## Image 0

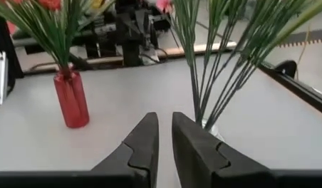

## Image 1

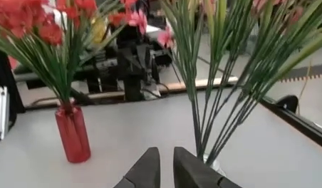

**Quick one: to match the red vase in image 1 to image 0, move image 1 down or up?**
up

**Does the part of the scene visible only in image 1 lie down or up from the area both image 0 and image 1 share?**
up

